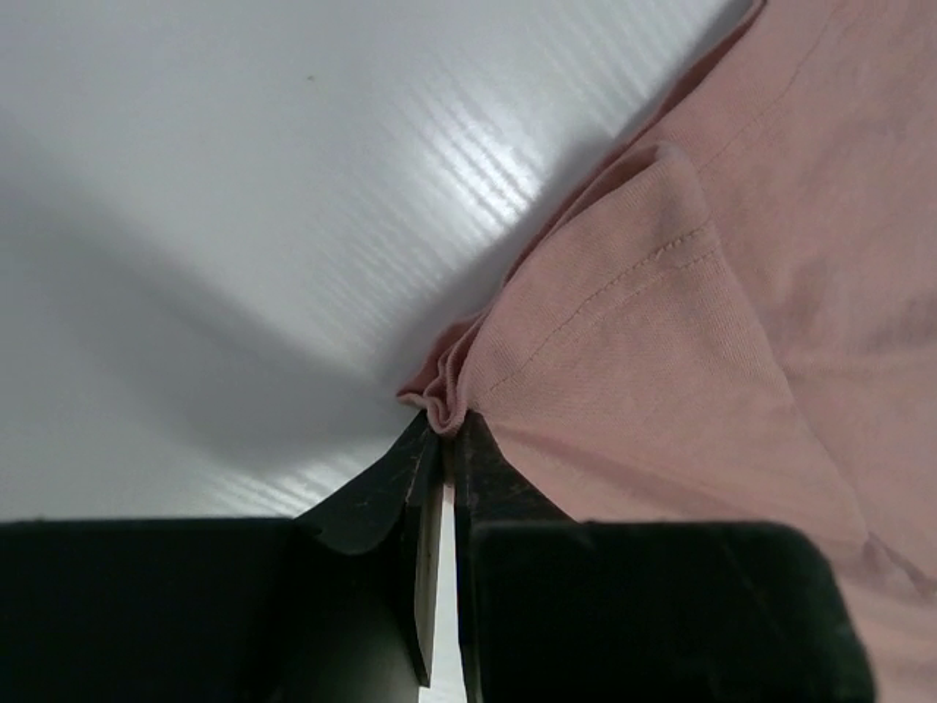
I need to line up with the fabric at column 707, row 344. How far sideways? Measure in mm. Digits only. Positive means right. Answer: +72
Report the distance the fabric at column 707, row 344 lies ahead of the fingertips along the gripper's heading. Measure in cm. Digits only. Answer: 2.2
